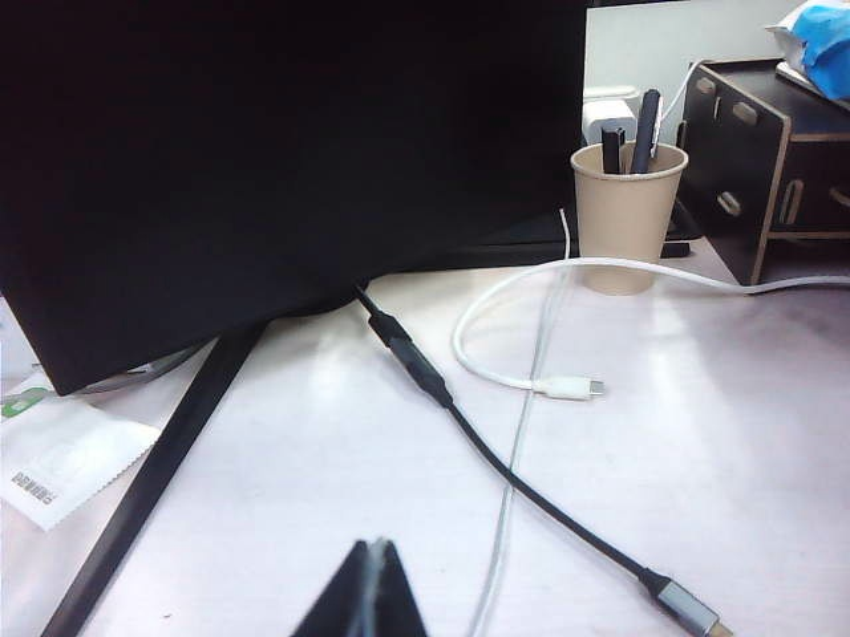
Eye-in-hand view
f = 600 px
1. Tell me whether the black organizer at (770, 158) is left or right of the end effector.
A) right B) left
A
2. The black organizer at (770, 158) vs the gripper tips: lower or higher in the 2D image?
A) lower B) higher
B
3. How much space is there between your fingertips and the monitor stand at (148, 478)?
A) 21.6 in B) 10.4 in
B
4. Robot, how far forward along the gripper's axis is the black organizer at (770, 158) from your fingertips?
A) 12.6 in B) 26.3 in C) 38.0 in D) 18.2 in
A
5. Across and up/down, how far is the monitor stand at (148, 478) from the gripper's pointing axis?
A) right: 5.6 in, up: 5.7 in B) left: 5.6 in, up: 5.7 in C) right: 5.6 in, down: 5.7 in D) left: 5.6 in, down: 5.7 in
D
